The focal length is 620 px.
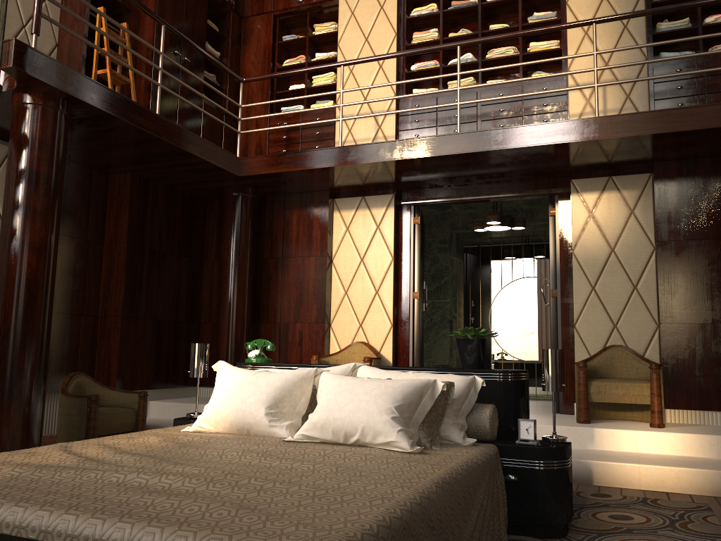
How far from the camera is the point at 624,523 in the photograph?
9.00 feet

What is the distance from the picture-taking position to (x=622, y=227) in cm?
483

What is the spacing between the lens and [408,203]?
5.65 metres

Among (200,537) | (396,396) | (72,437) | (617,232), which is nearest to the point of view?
(200,537)

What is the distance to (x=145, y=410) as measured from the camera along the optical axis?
14.7ft

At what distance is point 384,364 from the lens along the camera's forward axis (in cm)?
542

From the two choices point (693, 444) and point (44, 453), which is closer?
point (44, 453)

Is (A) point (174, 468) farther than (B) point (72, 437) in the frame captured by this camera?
No

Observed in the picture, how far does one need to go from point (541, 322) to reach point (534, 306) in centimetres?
19

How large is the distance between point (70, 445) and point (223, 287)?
3.40 meters

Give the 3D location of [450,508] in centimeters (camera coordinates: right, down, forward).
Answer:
(26, 68, 178)

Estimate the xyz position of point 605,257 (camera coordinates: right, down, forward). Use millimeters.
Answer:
(1904, -101, 4845)

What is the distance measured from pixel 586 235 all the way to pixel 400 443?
330 centimetres

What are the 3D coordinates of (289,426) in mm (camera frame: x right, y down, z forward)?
(-282, 614, 2460)

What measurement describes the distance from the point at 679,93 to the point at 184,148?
3827mm

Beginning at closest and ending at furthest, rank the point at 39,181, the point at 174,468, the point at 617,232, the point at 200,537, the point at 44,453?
the point at 200,537, the point at 174,468, the point at 44,453, the point at 39,181, the point at 617,232

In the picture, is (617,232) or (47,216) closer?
(47,216)

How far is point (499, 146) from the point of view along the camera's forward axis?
452cm

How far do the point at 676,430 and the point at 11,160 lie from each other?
4.38m

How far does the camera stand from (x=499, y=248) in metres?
7.09

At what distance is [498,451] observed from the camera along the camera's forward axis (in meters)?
2.49

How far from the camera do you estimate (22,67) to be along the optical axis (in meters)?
3.39

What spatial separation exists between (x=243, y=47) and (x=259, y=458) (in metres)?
5.46
